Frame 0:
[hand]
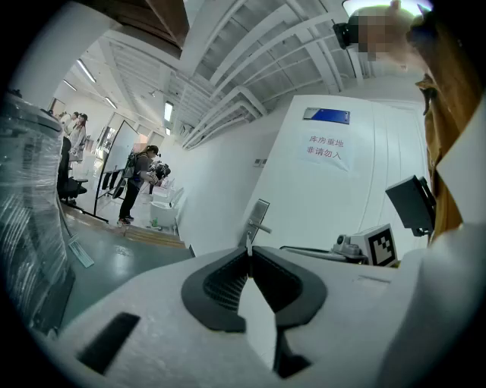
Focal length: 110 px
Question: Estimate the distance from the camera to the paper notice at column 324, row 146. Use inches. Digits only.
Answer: 20.0

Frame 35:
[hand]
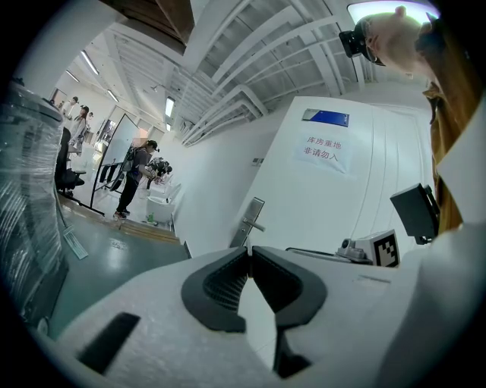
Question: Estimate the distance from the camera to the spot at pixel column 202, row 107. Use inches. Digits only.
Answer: 80.1

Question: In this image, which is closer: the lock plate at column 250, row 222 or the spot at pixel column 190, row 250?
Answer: lock plate at column 250, row 222

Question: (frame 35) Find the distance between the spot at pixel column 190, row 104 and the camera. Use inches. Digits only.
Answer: 78.9

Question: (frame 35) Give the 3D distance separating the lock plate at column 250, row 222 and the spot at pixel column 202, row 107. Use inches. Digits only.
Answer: 103.1

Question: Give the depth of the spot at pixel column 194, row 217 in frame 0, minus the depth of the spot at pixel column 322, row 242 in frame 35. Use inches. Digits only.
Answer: 55.0

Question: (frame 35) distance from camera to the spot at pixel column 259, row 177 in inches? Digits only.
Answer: 26.5

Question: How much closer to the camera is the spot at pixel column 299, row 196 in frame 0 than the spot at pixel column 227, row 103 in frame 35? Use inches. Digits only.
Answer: 36.3

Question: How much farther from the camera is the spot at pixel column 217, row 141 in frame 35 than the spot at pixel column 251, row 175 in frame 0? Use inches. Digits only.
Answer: 40.6

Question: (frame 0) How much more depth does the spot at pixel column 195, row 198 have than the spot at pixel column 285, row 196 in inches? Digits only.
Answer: 58.5

